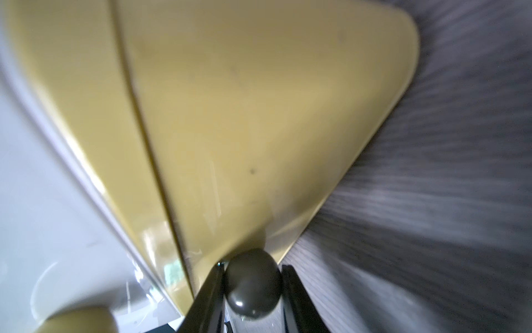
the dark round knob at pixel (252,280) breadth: 25 millimetres
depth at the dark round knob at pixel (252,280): 79 millimetres
